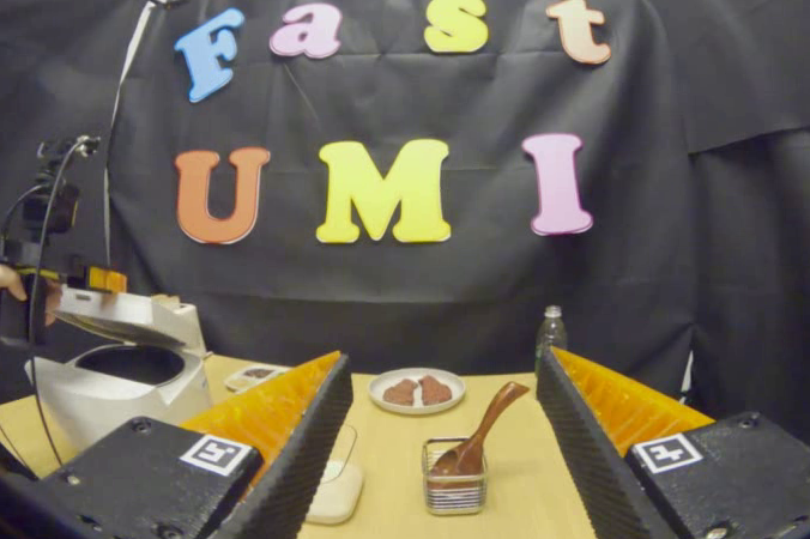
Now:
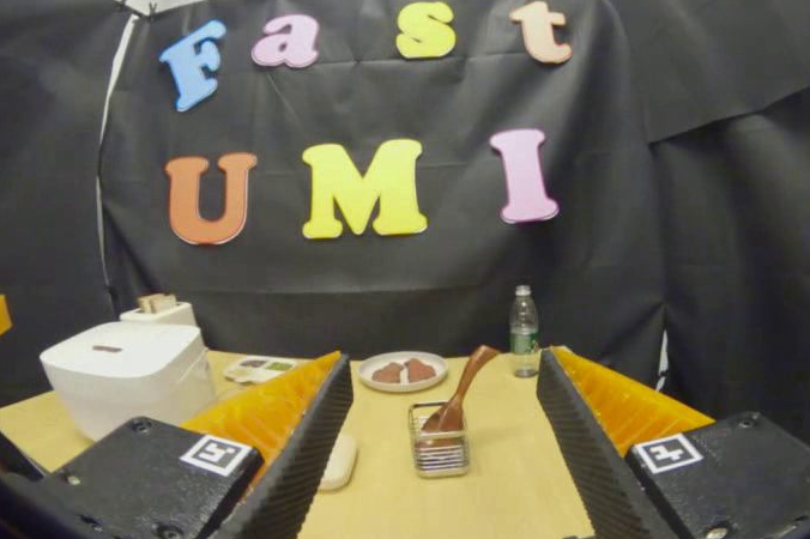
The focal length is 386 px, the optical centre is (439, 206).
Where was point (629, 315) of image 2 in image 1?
[657, 335]
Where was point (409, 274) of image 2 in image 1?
[429, 285]
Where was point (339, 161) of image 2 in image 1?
[359, 160]
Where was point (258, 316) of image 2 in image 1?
[265, 323]
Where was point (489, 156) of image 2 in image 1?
[521, 161]
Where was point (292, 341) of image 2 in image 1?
[301, 351]
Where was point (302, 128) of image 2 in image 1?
[320, 124]
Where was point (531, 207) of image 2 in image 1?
[564, 219]
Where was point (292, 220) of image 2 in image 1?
[306, 222]
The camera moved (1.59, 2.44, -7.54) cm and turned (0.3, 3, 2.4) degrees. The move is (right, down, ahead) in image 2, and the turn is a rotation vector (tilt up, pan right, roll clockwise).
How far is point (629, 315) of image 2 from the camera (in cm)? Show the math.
In image 1: (657, 335)
Lens distortion: too large to triangulate
Depth by eye: about 104.2 cm
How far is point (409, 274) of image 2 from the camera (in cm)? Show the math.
In image 1: (429, 285)
Lens distortion: too large to triangulate
Depth by eye: about 102.4 cm
